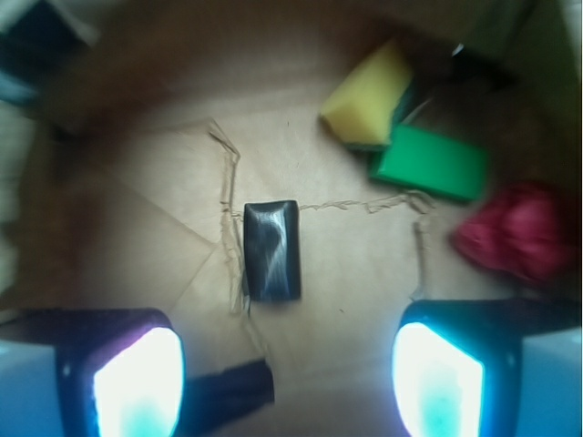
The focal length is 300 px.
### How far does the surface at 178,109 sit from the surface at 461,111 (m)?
0.17 m

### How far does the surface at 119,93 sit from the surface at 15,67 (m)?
0.09 m

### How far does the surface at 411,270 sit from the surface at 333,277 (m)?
0.04 m

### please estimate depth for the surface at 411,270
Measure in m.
0.17 m

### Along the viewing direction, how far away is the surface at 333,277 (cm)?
17 cm

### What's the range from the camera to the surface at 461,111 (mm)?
172 mm

